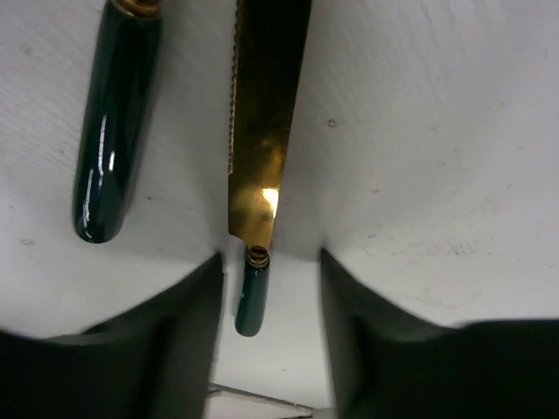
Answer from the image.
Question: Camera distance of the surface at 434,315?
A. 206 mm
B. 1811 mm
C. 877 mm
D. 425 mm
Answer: A

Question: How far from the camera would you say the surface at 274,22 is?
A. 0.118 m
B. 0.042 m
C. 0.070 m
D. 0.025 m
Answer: C

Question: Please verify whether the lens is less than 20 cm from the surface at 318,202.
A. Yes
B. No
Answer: A

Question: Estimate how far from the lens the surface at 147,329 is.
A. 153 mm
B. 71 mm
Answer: B

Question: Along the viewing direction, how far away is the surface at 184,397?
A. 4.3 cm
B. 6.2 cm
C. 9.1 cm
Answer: C

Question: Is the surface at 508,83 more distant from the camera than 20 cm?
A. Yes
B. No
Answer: B

